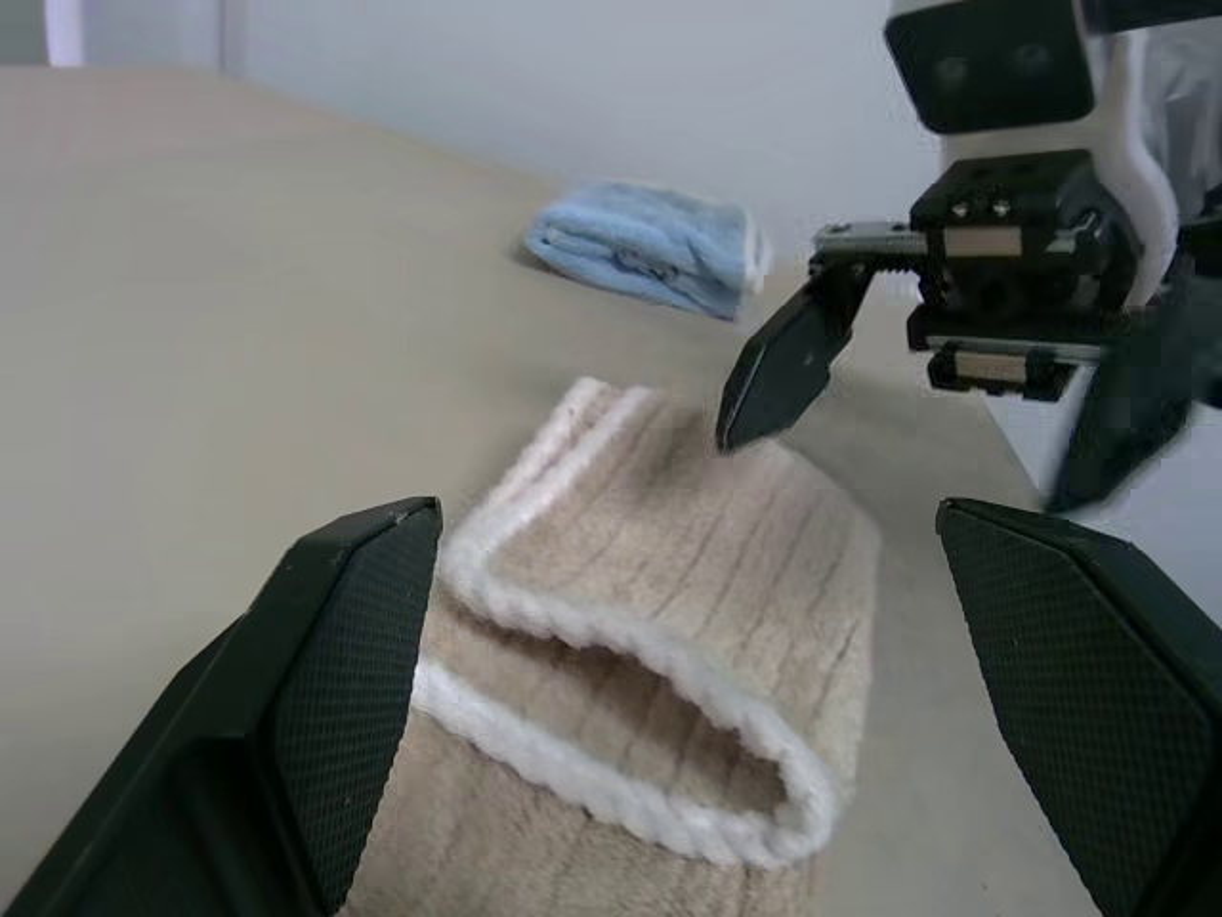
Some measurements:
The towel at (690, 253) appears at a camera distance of 45.8 cm.
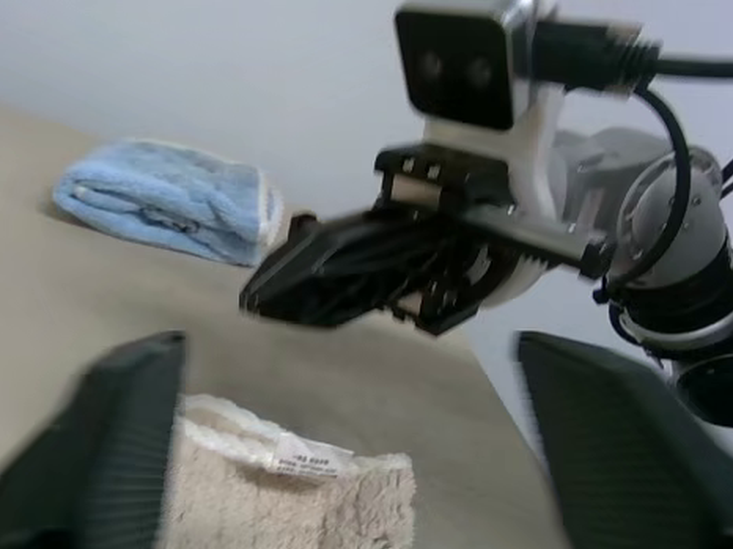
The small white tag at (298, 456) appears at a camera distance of 23.7 cm.
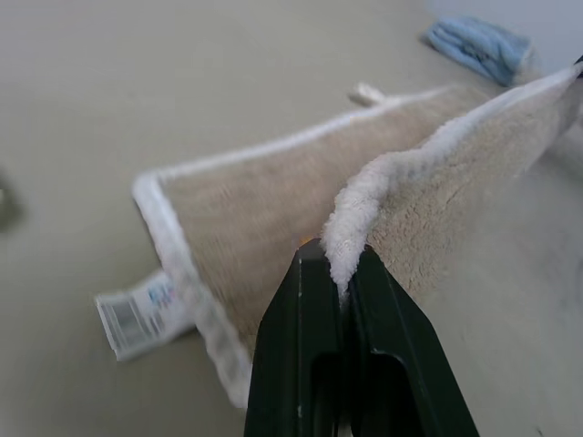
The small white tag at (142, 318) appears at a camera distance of 13.5 cm.
